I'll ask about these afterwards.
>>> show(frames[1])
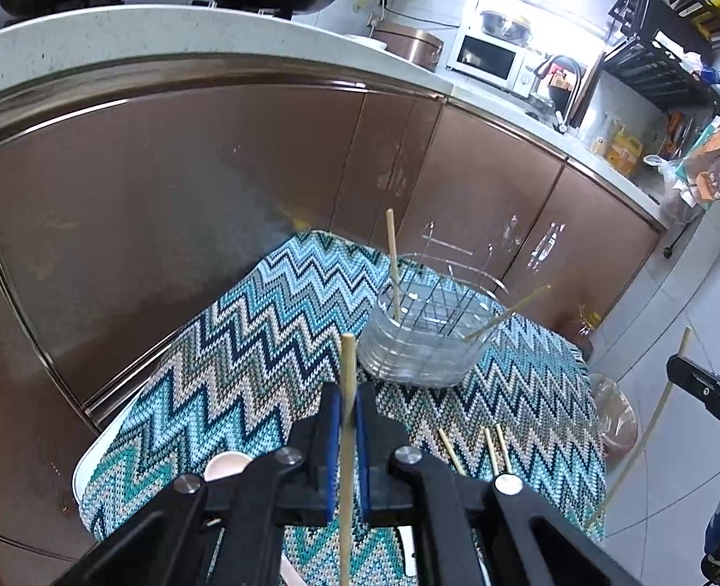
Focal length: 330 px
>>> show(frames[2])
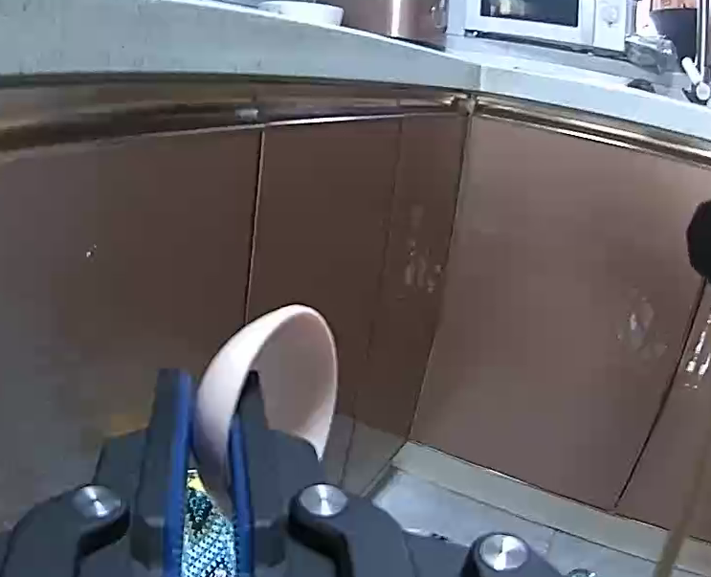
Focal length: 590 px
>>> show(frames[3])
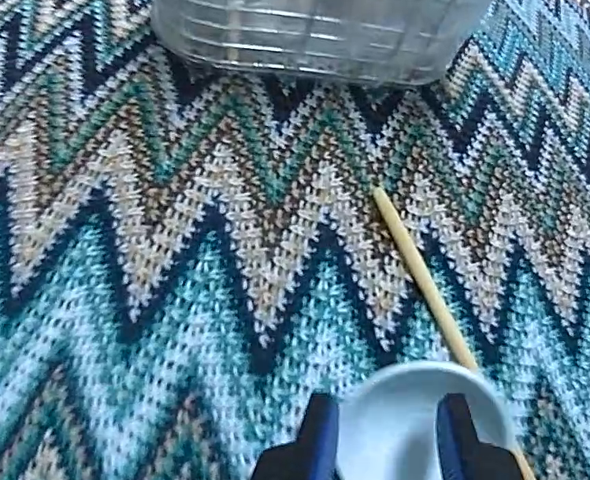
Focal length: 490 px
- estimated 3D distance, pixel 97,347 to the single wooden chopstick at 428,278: 11.0 centimeters
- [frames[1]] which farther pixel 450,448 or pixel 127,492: pixel 450,448
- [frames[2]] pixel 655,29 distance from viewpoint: 113.9 centimeters
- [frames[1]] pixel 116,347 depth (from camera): 28.7 centimeters
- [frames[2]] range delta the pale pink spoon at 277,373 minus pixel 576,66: -116.9 centimeters
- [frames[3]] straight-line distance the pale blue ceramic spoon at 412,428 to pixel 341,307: 4.4 centimeters
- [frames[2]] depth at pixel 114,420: 35.7 centimeters
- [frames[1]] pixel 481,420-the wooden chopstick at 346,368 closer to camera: the wooden chopstick at 346,368
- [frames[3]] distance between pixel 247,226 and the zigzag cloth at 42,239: 7.1 centimeters
